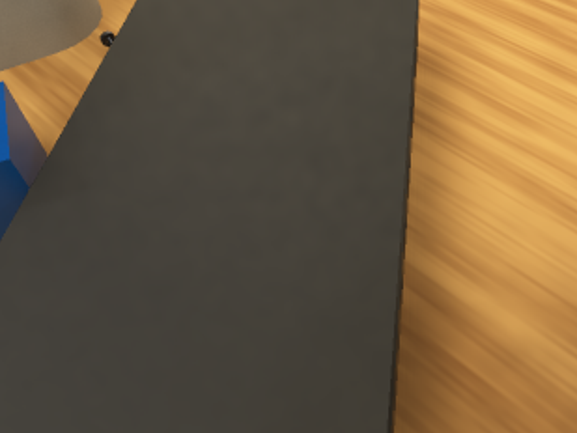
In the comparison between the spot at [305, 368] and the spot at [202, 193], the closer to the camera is the spot at [305, 368].
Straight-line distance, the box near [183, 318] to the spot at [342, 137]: 65 mm.
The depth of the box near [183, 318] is 151 mm.
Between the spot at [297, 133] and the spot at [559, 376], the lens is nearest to the spot at [559, 376].
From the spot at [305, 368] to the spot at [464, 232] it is 71 mm.
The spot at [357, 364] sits 139 mm from the camera.
